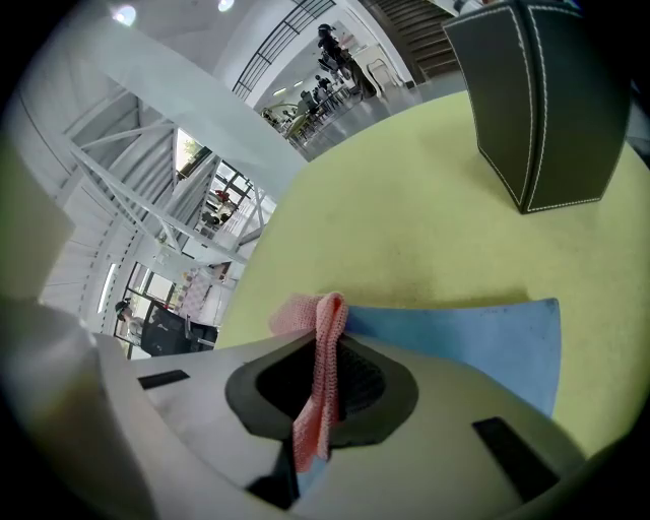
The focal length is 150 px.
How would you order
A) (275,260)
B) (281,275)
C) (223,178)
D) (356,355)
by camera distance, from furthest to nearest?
(223,178) → (275,260) → (281,275) → (356,355)

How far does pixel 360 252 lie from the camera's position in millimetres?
137

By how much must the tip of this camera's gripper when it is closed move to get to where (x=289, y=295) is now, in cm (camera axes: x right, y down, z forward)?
(-3.6, -0.9, 6.7)

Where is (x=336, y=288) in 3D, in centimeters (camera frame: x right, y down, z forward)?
(0.9, 2.9, 13.6)

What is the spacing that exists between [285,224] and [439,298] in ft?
0.839

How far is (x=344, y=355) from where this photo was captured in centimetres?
8.3

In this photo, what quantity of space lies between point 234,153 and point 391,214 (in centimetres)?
89.2

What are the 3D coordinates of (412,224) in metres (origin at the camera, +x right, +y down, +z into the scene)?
(0.069, -0.026, 0.113)

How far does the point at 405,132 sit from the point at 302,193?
0.213 m

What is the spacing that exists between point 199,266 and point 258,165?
1802 mm

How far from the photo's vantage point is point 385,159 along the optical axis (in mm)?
174

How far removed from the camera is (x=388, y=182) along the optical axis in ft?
0.500

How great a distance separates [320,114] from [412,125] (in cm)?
472.7

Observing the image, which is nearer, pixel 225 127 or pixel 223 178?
pixel 225 127

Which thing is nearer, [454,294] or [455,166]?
[454,294]

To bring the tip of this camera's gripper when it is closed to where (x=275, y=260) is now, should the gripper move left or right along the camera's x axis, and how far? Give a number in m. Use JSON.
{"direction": "left", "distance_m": 0.074}

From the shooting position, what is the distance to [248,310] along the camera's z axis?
8.82 inches

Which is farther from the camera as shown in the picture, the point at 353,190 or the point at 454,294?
the point at 353,190

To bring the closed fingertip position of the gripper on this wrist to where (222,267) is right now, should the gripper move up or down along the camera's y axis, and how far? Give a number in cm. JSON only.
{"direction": "down", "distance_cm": 18.7}

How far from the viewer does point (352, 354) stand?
0.077 m

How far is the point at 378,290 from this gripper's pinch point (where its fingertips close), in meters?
0.053

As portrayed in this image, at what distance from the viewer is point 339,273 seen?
141mm

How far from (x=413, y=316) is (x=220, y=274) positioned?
3.651 metres

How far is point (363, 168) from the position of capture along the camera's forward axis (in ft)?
0.647

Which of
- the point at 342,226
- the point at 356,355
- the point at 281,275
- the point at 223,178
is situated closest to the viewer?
the point at 356,355

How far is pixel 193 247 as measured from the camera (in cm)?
376.4

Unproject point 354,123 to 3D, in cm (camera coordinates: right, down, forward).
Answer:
(34.6, -165.9, 155.3)
